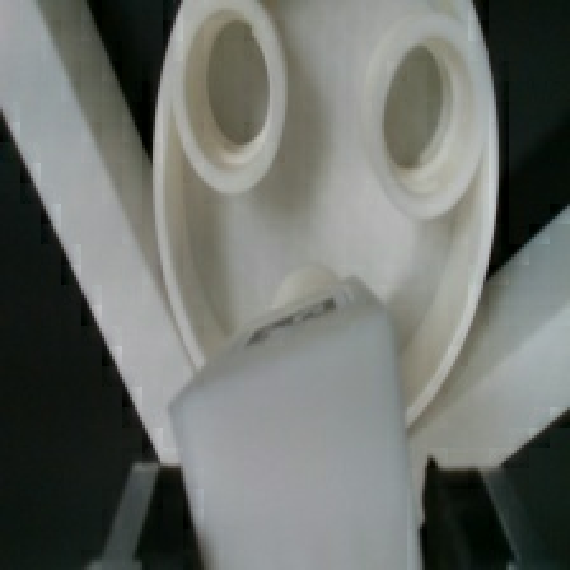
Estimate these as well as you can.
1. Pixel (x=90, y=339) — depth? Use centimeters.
About 16.2 cm.
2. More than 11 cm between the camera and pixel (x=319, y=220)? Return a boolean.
True
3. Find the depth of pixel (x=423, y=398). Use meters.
About 0.136 m.
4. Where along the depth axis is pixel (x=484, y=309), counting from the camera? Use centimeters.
About 14.8 cm.
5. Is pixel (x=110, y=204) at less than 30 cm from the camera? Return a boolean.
True
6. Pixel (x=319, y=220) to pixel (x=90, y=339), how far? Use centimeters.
About 9.6 cm.
